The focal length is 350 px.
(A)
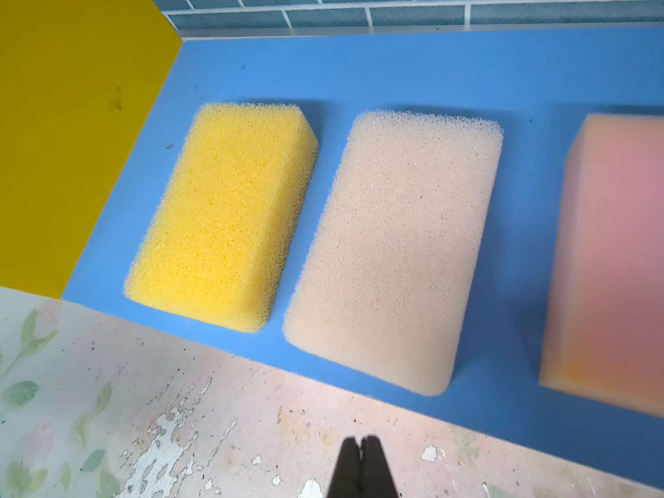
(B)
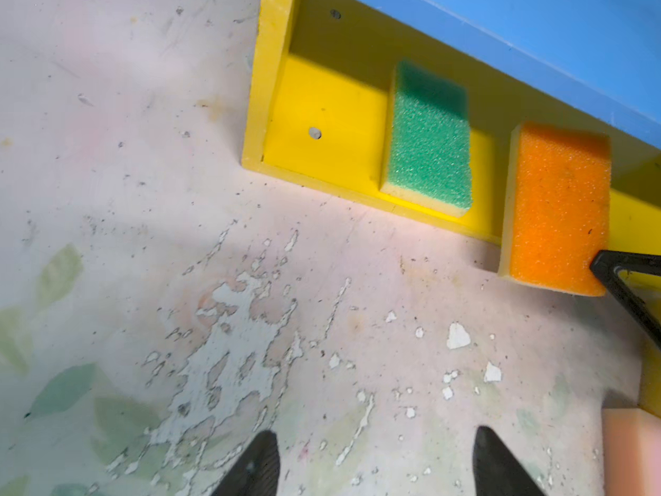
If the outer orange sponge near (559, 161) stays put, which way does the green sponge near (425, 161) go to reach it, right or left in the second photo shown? right
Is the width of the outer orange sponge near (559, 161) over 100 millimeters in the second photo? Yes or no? no
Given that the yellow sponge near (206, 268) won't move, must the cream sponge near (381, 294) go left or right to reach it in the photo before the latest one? left
